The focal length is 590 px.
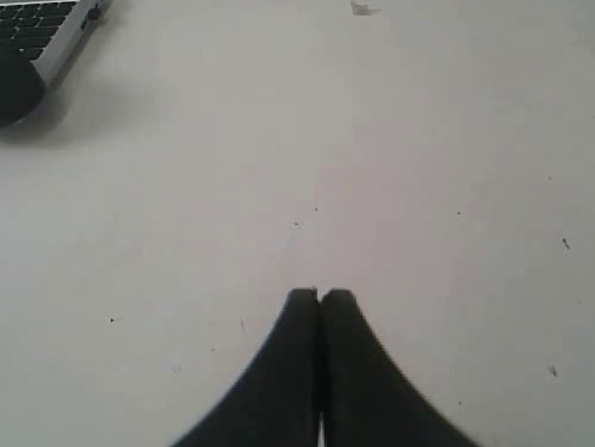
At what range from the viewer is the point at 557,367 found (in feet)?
0.817

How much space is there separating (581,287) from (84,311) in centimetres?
23.5

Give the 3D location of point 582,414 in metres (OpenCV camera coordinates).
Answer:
(0.111, 0.074, 0.234)

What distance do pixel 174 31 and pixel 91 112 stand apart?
130 mm

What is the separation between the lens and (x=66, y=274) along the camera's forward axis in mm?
307

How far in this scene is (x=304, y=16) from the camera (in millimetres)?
512

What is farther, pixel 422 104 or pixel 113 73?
pixel 113 73

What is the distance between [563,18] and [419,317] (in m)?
0.339

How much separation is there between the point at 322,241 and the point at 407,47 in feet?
0.735

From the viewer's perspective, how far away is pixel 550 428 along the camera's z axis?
231mm

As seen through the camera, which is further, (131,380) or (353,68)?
(353,68)

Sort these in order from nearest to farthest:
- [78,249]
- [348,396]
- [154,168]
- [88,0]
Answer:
[348,396]
[78,249]
[154,168]
[88,0]

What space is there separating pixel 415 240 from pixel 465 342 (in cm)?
6.4

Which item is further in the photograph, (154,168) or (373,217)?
(154,168)

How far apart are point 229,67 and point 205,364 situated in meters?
0.263

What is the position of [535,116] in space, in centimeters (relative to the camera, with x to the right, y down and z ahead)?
(15.7, -7.1, 38.0)

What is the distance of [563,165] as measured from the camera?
0.342m

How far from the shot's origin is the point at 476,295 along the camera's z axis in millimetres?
279

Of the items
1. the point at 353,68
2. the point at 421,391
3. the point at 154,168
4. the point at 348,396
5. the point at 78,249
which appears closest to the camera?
the point at 348,396

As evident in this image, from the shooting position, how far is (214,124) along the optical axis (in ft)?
1.302

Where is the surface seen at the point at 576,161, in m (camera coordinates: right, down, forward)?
(0.165, -0.037, 0.343)

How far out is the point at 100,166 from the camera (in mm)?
372

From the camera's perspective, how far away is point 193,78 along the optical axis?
444 mm
